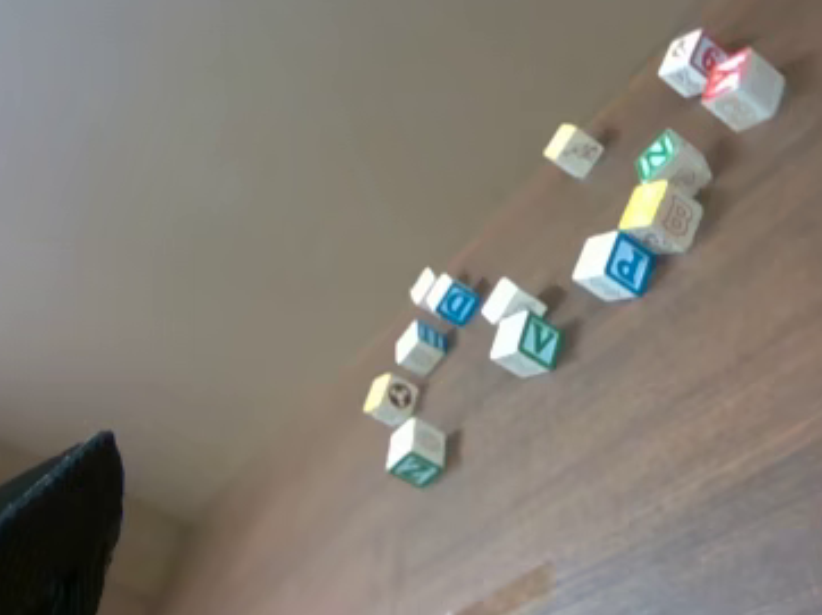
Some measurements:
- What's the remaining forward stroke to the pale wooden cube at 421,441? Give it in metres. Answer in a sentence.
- The approach-axis offset between the TCP and the pale wooden cube at 421,441 is 0.325 metres.
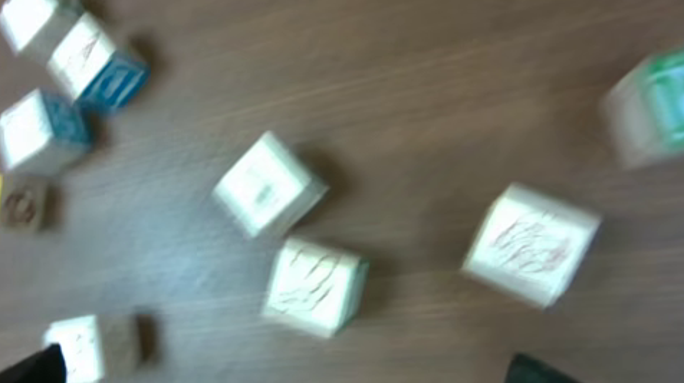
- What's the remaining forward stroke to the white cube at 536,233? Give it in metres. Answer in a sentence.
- The approach-axis offset between the TCP and the white cube at 536,233 is 0.069 metres.
